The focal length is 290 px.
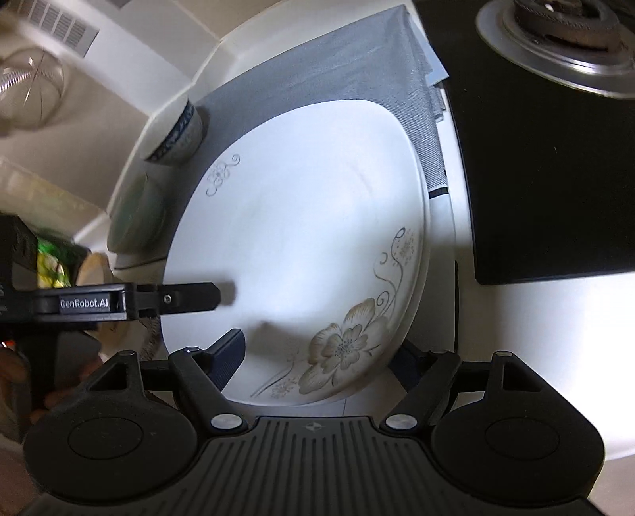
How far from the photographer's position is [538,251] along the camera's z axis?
119 mm

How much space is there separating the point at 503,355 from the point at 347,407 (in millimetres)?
100

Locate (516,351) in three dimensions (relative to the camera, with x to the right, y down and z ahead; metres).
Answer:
(0.102, 0.044, 0.113)

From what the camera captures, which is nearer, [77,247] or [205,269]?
[205,269]

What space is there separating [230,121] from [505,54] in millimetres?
331

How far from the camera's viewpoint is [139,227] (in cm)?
32.5

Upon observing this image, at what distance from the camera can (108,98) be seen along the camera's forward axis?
1.319ft

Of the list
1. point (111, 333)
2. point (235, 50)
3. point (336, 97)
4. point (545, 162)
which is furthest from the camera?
point (235, 50)

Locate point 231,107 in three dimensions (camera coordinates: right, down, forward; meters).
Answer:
(-0.111, -0.220, 0.367)

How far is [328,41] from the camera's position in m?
0.301

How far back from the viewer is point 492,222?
0.454 ft

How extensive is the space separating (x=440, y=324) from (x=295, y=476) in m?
0.120

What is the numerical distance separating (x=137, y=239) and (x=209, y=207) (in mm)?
174

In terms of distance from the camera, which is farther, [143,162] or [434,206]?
[143,162]

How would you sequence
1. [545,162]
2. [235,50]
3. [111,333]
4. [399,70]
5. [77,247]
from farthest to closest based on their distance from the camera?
1. [77,247]
2. [235,50]
3. [111,333]
4. [399,70]
5. [545,162]

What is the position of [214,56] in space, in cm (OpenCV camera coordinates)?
(-18.0, -39.1, 43.7)

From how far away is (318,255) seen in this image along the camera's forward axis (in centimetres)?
16.7

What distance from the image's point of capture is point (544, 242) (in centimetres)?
11.8

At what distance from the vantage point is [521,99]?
0.143 metres

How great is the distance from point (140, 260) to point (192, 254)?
8.01 inches

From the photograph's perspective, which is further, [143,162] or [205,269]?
[143,162]

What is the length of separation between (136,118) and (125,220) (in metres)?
0.242

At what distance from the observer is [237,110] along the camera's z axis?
0.350m
